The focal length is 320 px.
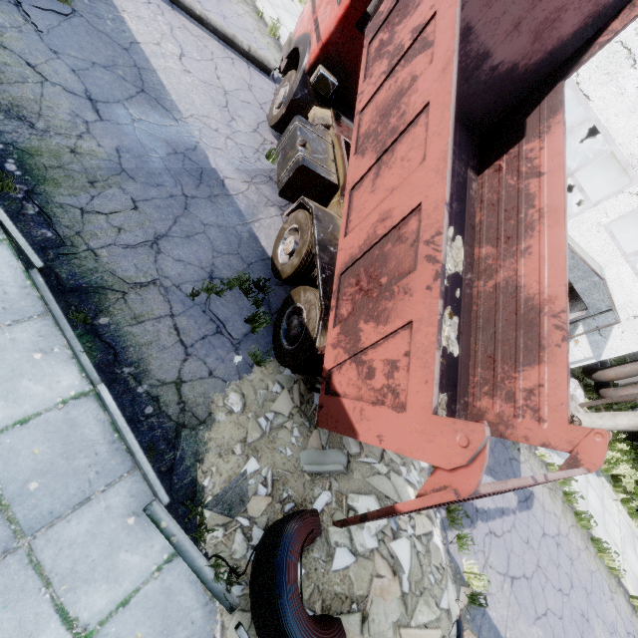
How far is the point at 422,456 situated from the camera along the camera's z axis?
246 cm

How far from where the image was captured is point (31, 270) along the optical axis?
140 inches

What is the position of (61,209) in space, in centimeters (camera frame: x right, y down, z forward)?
(-333, -141, 412)

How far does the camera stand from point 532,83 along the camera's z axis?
5480 mm

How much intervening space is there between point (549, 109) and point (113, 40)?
25.8 ft

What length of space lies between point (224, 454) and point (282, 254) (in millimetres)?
3422

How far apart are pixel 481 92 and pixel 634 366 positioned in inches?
487

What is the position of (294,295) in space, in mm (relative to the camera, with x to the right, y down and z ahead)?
(-383, -367, 5000)

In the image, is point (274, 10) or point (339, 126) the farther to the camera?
point (274, 10)

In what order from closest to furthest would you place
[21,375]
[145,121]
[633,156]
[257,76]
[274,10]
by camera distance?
[21,375] → [145,121] → [257,76] → [633,156] → [274,10]

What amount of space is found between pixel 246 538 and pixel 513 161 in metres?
7.09

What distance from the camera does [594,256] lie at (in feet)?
36.6

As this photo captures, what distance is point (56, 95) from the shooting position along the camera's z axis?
4.77m

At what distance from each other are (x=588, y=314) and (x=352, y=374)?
505 inches

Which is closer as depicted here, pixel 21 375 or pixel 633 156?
pixel 21 375

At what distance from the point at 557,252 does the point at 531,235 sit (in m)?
0.51

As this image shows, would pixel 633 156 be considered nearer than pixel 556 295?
No

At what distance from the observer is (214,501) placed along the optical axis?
3793 mm

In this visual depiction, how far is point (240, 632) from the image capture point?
338 centimetres

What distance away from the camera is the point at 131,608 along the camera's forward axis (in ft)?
10.0

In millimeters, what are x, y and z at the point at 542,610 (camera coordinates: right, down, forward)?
(4744, 6181, 6762)

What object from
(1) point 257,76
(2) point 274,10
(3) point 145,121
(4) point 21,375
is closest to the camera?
(4) point 21,375

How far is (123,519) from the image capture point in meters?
3.28
